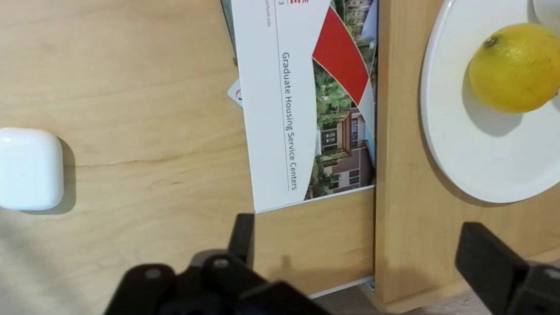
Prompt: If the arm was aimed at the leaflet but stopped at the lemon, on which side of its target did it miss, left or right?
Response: Right.

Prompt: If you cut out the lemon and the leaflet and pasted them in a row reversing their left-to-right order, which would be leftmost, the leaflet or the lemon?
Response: The lemon.

